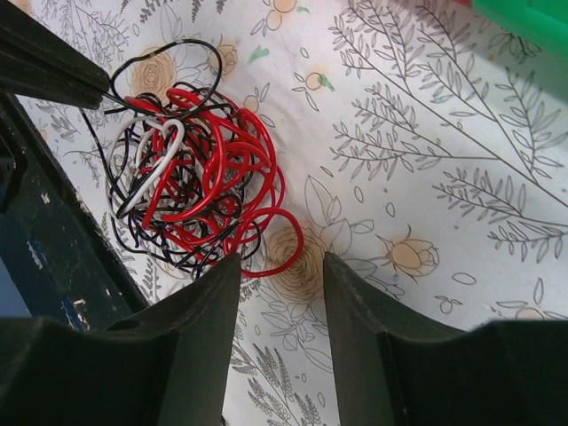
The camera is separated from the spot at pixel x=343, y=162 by 16 cm.
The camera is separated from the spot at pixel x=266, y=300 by 19 cm.
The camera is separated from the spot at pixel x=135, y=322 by 8 cm.
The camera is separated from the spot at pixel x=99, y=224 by 26 cm.
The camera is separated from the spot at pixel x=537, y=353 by 3 cm.
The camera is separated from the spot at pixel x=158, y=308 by 9 cm.
